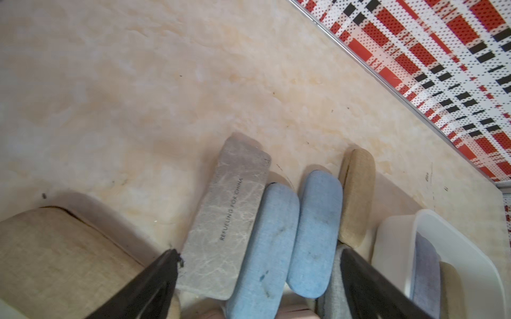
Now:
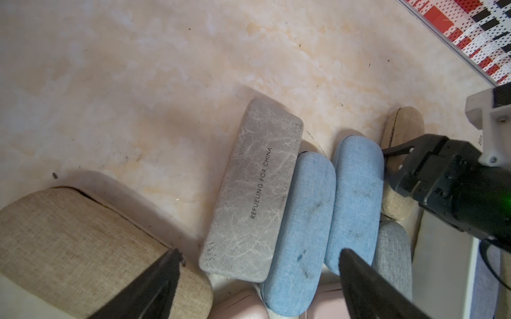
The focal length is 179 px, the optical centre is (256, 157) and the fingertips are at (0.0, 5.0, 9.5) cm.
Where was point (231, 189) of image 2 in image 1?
[204, 213]
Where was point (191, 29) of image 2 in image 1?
[182, 76]
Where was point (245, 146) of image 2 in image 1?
[219, 176]
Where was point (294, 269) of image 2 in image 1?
[256, 288]
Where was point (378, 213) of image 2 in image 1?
[334, 238]
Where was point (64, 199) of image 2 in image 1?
[53, 217]
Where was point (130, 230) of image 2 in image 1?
[110, 247]
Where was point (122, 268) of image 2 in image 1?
[98, 282]
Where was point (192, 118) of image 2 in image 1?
[176, 149]
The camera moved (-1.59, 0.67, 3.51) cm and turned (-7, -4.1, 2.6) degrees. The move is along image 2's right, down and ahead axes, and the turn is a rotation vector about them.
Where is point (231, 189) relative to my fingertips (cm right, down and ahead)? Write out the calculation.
Same point in image 1: (204, 213)
Lens distortion: small
With the camera's turn undone = (204, 213) rotated by (7, 4.1, -2.6) degrees = (221, 191)
Parallax in x = 221 - 231 = -10 px
Pixels from centre = 221 - 256 = -35 px
Depth = (focal length * move right - pixels from centre * move ahead) / parallax = (179 * (-1.59) - (-35) * 3.51) / (-10) = (-284.61 - (-122.85)) / (-10) = -161.76 / (-10) = 16.2 cm
Right of the camera ≈ -2.3 cm
Down from the camera ≈ 2.7 cm
Offset = (right, down, depth) - fingertips = (-2.3, 2.7, 16.2) - (0.0, 5.0, 9.5) = (-2.3, -2.3, 6.7) cm
Between the fingers? no
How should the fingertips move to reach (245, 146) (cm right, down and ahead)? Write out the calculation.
Same point in image 1: (219, 176)
Lens distortion: small
With the camera's turn undone = (219, 176) rotated by (7, 4.1, -2.6) degrees = (233, 155)
Parallax in x = 233 - 245 = -12 px
Pixels from centre = 233 - 256 = -23 px
Depth = (focal length * move right - pixels from centre * move ahead) / parallax = (179 * (-1.59) - (-23) * 3.51) / (-12) = (-284.61 - (-80.73)) / (-12) = -203.88 / (-12) = 17.0 cm
Right of the camera = (x - centre x) * depth / focal length = (245 - 256) * 17.0 / 179 = -1.0 cm
Down from the camera = (y - centre y) * depth / focal length = (146 - 157) * 17.0 / 179 = -1.0 cm
Offset = (right, down, depth) - fingertips = (-1.0, -1.0, 17.0) - (0.0, 5.0, 9.5) = (-1.0, -6.0, 7.5) cm
Between the fingers? no
